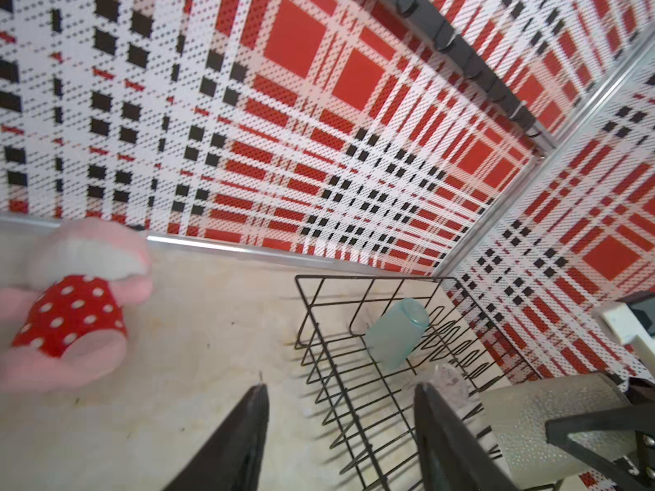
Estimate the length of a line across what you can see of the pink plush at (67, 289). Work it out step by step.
Physical span ≈ 15.9 cm
Edges: (65, 223), (71, 387)
Span in the image = √((71 − 65)² + (387 − 223)²) = 164 px
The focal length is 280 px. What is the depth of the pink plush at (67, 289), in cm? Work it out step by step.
Distance from the camera = focal length × physical span ÷ span in the image = 280 × 15.9 ÷ 164 = 27.1 cm
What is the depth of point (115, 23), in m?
0.309
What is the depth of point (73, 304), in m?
0.264
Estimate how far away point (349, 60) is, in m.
0.423
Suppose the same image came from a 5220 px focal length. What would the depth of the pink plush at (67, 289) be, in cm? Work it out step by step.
Distance from the camera = focal length × physical span ÷ span in the image = 5220 × 15.9 ÷ 164 = 506.1 cm
